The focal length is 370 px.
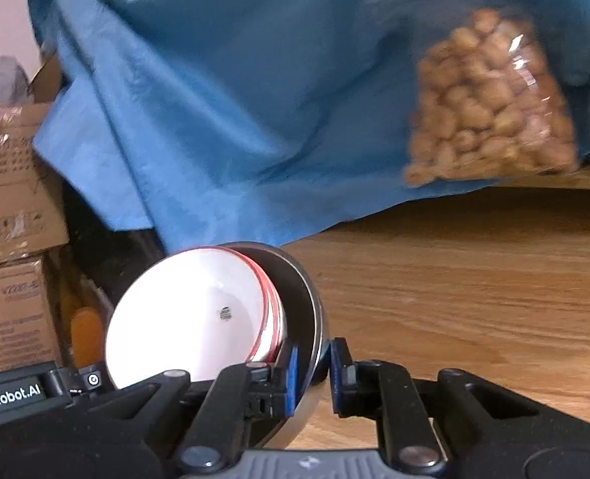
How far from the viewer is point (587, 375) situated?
6.94 inches

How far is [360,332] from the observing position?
11.72 inches

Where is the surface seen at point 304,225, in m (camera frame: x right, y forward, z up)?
(0.013, 0.476, 0.018)

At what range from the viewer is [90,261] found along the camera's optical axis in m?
0.737

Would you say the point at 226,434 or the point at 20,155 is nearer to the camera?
the point at 226,434

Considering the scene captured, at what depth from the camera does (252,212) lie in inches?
19.60

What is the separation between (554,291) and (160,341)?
0.952ft

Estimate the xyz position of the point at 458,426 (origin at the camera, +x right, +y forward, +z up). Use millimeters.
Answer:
(34, 66, -39)

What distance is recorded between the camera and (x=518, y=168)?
0.273m

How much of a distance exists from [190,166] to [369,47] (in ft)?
0.863

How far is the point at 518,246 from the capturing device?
0.316 meters

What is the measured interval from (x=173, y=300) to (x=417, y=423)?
14.3 centimetres

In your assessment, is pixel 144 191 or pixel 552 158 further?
pixel 144 191

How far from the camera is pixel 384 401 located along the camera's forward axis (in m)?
0.075

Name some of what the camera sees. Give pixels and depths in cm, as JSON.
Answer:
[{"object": "steel bowl", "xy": [306, 306], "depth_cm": 15.2}]

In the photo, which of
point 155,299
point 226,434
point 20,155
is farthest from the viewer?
point 20,155

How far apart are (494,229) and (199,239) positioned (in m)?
0.354

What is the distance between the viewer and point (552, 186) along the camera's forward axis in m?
0.282
